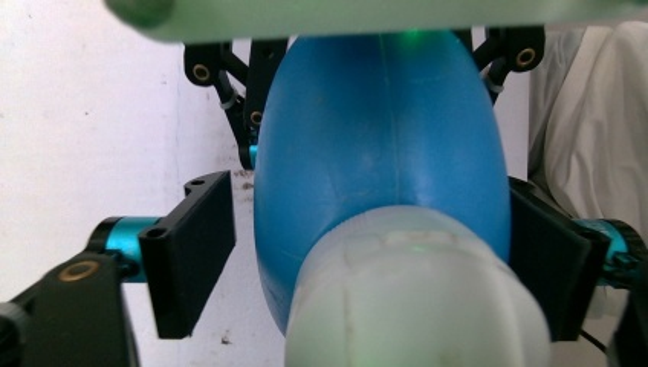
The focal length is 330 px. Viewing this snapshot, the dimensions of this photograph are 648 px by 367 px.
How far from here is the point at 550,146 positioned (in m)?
0.394

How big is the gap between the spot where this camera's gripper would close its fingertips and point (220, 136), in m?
0.201

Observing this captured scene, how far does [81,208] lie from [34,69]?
0.411ft

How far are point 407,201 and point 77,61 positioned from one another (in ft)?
1.090

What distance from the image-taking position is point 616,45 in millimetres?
379

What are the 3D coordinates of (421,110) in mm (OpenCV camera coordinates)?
(19, -15, 67)

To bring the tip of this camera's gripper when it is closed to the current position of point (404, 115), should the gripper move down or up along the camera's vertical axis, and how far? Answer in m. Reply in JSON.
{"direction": "up", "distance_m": 0.021}

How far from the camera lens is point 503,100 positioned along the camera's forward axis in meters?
0.284

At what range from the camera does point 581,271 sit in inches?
2.63

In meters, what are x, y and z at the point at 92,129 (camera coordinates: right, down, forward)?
(-0.199, -0.047, 0.282)

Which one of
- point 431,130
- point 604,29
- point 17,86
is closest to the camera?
point 431,130

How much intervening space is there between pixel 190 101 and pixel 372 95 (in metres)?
0.254

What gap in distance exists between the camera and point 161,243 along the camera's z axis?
70mm

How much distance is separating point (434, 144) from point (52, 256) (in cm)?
34.3

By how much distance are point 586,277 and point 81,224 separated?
1.115 ft

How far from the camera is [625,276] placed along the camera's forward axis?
6.8 centimetres

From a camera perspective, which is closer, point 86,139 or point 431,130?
point 431,130

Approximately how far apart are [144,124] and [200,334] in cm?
18.6

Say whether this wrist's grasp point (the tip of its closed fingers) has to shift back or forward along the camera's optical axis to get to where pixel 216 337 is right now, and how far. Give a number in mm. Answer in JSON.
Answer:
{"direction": "forward", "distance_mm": 171}

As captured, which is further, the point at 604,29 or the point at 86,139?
the point at 604,29

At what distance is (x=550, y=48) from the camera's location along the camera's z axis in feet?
1.312

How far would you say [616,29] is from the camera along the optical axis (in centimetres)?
39.1

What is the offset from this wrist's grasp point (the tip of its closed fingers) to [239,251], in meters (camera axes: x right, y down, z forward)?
(-0.082, 0.051, 0.170)

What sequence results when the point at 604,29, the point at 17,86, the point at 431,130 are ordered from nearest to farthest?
1. the point at 431,130
2. the point at 17,86
3. the point at 604,29

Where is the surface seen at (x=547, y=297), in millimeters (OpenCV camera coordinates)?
(50, 25, 74)

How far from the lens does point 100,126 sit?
0.282 m

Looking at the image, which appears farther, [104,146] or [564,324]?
[104,146]
